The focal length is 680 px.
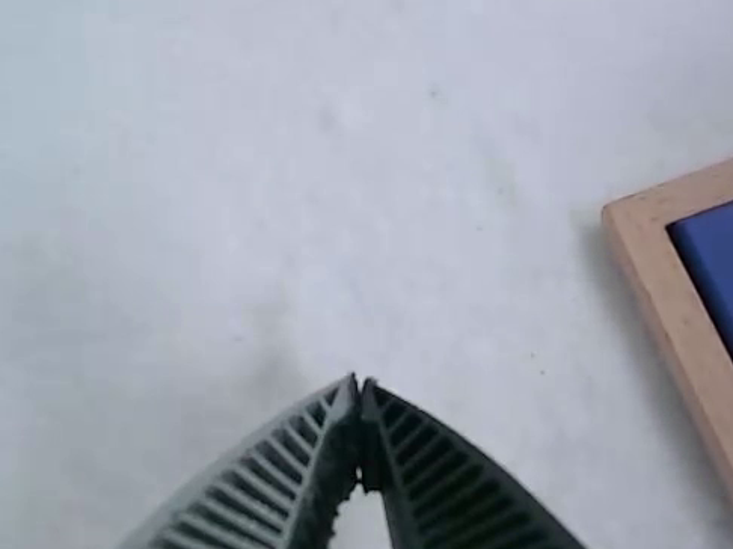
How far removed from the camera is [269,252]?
0.163 m

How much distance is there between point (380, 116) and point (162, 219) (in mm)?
59

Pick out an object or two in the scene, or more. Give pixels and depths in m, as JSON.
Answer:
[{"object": "tray", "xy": [691, 361], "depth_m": 0.134}]

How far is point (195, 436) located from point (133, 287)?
0.039m

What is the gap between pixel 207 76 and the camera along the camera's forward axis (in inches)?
6.87

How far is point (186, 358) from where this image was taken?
16.2 cm

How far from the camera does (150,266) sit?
16.7cm

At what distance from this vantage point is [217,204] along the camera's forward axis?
0.168 meters

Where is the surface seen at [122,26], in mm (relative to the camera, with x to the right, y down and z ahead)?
(-64, -65, 181)

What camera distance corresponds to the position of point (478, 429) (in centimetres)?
14.7

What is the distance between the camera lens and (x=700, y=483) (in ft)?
0.451

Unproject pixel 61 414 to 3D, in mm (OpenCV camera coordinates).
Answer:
(-72, 33, 164)

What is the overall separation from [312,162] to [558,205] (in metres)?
0.059

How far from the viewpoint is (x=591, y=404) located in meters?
0.143

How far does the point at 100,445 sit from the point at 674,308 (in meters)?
0.130
